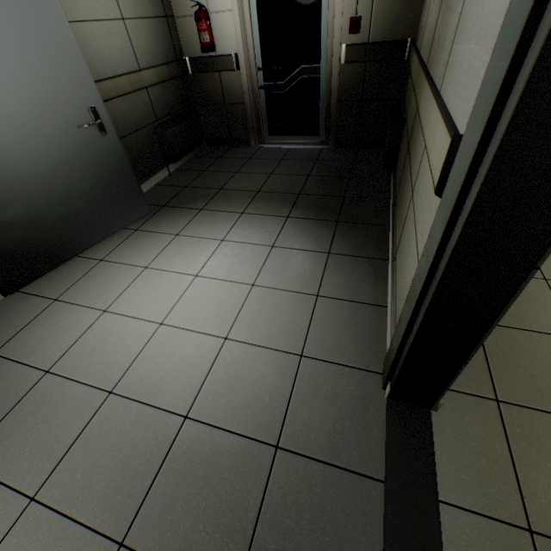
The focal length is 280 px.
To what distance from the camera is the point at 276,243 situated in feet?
8.20

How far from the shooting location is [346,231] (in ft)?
8.34

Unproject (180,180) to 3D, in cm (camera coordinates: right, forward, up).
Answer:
(-129, 373, 129)

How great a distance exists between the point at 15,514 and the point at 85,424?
38cm

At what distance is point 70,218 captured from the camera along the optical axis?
242 centimetres

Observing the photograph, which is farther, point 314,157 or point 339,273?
point 314,157

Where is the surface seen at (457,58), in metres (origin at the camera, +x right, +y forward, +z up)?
(0.71, 1.08, 0.85)

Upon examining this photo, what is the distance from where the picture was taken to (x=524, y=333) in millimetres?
1632

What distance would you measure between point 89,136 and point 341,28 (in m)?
3.02

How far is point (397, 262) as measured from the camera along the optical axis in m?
1.87

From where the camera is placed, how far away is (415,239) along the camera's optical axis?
1.37m

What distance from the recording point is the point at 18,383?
168 centimetres

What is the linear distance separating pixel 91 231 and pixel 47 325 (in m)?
0.99

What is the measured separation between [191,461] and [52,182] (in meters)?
2.36

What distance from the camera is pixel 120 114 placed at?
10.1 feet

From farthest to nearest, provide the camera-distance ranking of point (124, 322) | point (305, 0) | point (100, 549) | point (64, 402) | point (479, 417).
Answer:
point (305, 0), point (124, 322), point (64, 402), point (479, 417), point (100, 549)

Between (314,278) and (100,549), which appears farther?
(314,278)

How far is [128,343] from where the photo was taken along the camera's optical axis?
182 cm

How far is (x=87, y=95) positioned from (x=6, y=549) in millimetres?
2855

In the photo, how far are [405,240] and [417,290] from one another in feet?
2.44

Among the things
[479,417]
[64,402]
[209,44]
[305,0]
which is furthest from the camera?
[209,44]

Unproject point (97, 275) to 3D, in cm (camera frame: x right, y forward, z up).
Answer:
(-154, 238, 0)

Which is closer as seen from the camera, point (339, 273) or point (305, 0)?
point (339, 273)
